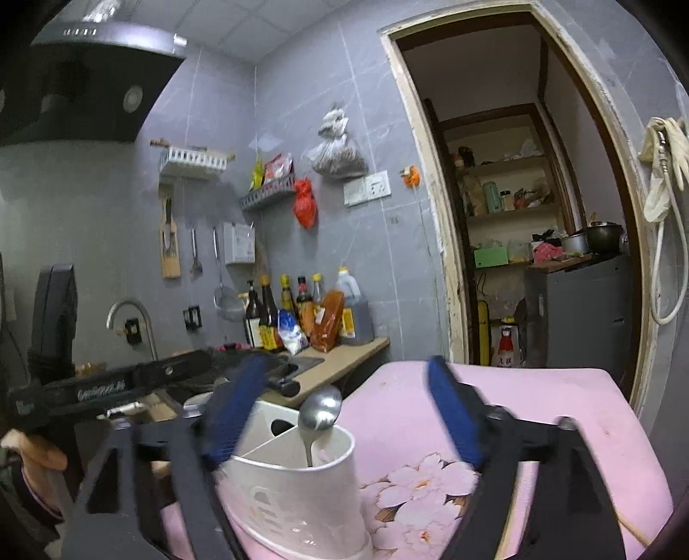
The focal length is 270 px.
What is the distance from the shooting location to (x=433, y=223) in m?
0.76

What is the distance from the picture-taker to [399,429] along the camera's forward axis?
32.7 centimetres

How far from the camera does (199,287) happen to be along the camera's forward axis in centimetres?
87.1

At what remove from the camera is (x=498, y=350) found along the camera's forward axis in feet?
4.85

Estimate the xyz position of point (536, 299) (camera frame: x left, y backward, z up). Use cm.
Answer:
(-94.5, -103.4, -5.8)

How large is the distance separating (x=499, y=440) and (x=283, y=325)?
2.771 feet

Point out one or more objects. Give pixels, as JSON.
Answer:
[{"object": "range hood", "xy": [86, 77]}]

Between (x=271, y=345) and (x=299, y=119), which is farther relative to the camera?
(x=299, y=119)

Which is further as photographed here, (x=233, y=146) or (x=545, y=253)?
(x=545, y=253)

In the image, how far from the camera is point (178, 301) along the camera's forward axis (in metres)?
0.79

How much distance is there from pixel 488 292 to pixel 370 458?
74.98 inches

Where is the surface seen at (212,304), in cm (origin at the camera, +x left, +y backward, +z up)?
(48.5, -90.8, -6.4)

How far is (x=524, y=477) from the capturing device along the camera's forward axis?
167mm

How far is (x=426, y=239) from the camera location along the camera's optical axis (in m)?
0.78

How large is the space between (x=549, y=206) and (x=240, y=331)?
84.22 inches

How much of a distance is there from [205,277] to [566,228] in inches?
86.12

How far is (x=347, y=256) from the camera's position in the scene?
0.93 meters
